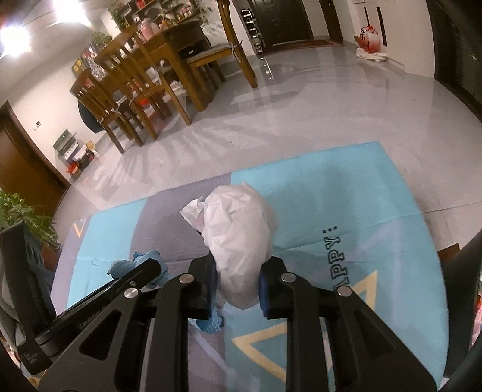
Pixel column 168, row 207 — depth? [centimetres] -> 27.1 centimetres
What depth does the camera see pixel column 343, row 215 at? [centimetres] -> 17.2 centimetres
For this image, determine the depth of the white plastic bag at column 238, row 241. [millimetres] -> 87 millimetres
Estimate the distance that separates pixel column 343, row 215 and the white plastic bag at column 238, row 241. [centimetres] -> 13.8 centimetres
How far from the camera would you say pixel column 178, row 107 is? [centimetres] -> 116.9 centimetres
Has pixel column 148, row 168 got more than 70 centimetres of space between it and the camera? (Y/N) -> Y
